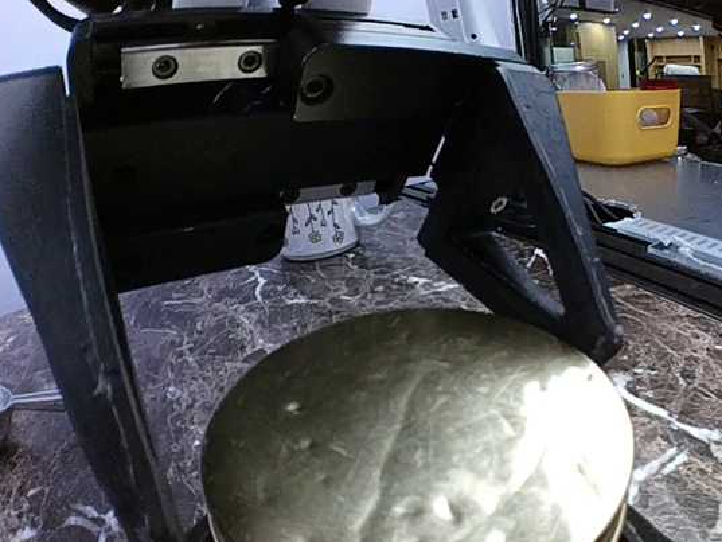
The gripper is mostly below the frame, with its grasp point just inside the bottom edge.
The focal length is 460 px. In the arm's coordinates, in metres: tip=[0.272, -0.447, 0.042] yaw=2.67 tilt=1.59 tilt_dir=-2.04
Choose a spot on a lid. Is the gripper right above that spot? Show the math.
Lid: at (433, 455)
Going straight down, the gripper lands at: (419, 526)
Gap right in the picture ~ 0.004 m
Gap up in the picture ~ -0.008 m, ignoring height (the point only appears above the landing spot because of the viewpoint)
Picture right, in the arm's axes = (cos(yaw), sin(yaw)) = (cos(2.67), sin(2.67)) = (-0.891, 0.454)
Picture up, in the arm's axes = (-sin(yaw), cos(yaw)) = (-0.454, -0.891)
Move = gap right * picture right + gap up * picture up = 0.004 * (-0.891, 0.454) + (-0.008) * (-0.454, -0.891) = (0.000, 0.009) m
New position = tip + move = (0.272, -0.447) + (0.000, 0.009) = (0.272, -0.438) m
Distance to move = sqrt(0.000**2 + 0.009**2) = 0.009 m
Lined up (within 0.02 m)? 0.009 < 0.02, so yes
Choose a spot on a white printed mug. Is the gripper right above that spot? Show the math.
White printed mug: at (322, 231)
Going straight down, the gripper lands at: (419, 526)
Gap right in the picture ~ -0.086 m
Gap up in the picture ~ 0.329 m
Picture right, in the arm's axes = (cos(yaw), sin(yaw)) = (cos(2.67), sin(2.67)) = (-0.891, 0.454)
Picture up, in the arm's axes = (-sin(yaw), cos(yaw)) = (-0.454, -0.891)
Move = gap right * picture right + gap up * picture up = -0.086 * (-0.891, 0.454) + 0.329 * (-0.454, -0.891) = (-0.073, -0.332) m
New position = tip + move = (0.272, -0.447) + (-0.073, -0.332) = (0.199, -0.779) m
Distance to move = sqrt((-0.073)**2 + (-0.332)**2) = 0.340 m
Lined up (within 0.02 m)? 0.340 >= 0.02, so no
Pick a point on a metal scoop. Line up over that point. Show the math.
Metal scoop: at (53, 401)
Going straight down, the gripper lands at: (419, 526)
Gap right in the picture ~ -0.210 m
Gap up in the picture ~ 0.094 m
Picture right, in the arm's axes = (cos(yaw), sin(yaw)) = (cos(2.67), sin(2.67)) = (-0.891, 0.454)
Picture up, in the arm's axes = (-sin(yaw), cos(yaw)) = (-0.454, -0.891)
Move = gap right * picture right + gap up * picture up = -0.210 * (-0.891, 0.454) + 0.094 * (-0.454, -0.891) = (0.144, -0.179) m
New position = tip + move = (0.272, -0.447) + (0.144, -0.179) = (0.416, -0.626) m
Distance to move = sqrt(0.144**2 + (-0.179)**2) = 0.230 m
Lined up to begin with (within 0.02 m)? 0.230 >= 0.02, so no
